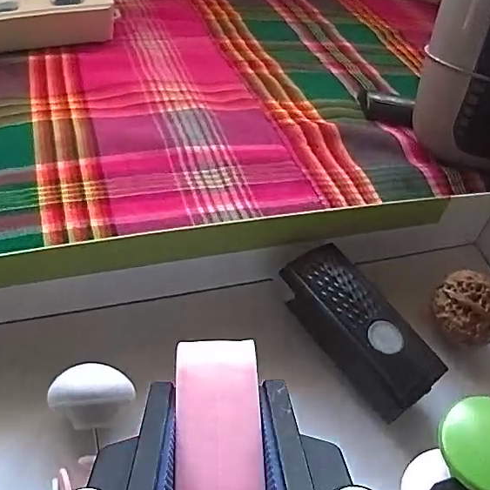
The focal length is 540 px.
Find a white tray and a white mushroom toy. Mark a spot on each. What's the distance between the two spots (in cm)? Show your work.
White tray: at (7, 358), depth ~ 17.0 cm
White mushroom toy: at (90, 392), depth ~ 14.5 cm
Offset in the image plane ~ 3.6 cm
Depth offset = 17.0 - 14.5 = 2.5 cm
Total distance = sqrt(offset in the image plane**2 + depth offset**2) = sqrt(3.6**2 + 2.5**2) = 4.4 cm
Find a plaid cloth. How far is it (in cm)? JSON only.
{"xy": [129, 123], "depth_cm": 26.4}
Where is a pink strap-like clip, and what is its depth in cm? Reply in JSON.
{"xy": [218, 436], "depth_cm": 10.2}
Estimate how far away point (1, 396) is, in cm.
16.1
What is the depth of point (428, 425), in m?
0.176
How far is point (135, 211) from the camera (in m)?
0.224
